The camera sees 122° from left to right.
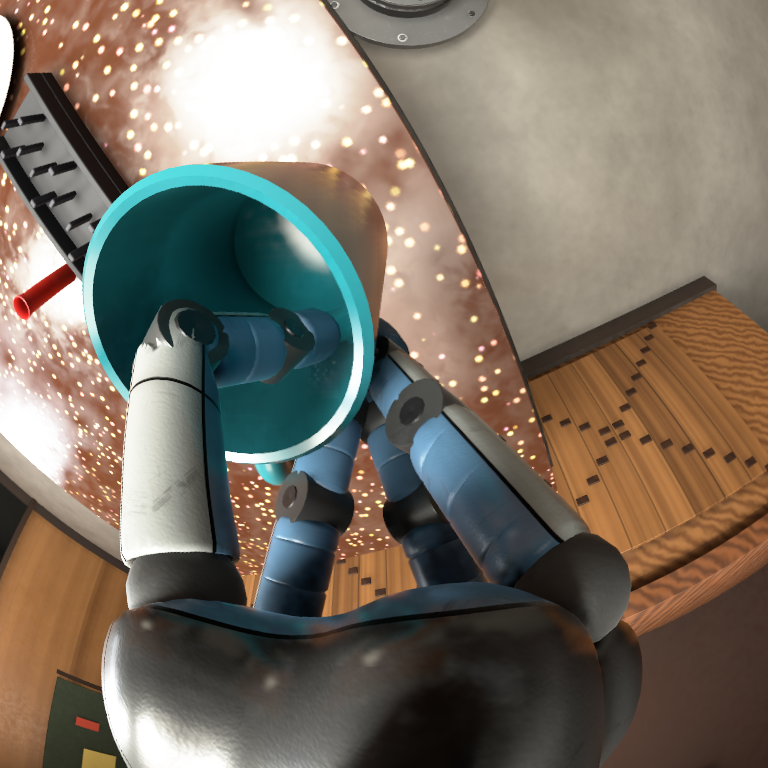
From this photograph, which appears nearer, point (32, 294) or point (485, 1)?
point (32, 294)

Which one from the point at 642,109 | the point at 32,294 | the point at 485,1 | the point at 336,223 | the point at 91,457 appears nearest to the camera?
the point at 336,223

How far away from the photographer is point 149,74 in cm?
19.2

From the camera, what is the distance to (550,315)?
125.3 centimetres

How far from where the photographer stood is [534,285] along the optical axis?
46.37 inches

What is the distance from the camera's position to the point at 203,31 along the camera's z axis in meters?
0.18

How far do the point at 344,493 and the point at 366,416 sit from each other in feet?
0.09

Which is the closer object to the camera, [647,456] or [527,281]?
[647,456]

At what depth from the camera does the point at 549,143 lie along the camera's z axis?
0.86m

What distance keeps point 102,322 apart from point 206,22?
0.32 meters

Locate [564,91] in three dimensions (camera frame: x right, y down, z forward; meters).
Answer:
(0.552, -0.894, 0.746)

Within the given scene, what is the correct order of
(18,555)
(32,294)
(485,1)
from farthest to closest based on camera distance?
(18,555)
(485,1)
(32,294)

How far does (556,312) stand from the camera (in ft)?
4.08

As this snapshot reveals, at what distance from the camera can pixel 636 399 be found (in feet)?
3.15

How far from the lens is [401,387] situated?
0.294ft

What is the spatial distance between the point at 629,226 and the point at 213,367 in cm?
143.8

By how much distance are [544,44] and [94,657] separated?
5.31 metres

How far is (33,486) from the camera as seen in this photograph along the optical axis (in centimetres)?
213.7

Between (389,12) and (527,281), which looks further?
(527,281)

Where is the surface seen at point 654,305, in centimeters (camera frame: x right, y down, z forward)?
(111.3, -32.3, 117.0)

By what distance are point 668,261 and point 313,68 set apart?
59.11 inches

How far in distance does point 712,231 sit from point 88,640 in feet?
18.32

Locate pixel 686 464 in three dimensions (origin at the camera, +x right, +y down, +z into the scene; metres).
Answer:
(0.833, 0.222, 0.730)
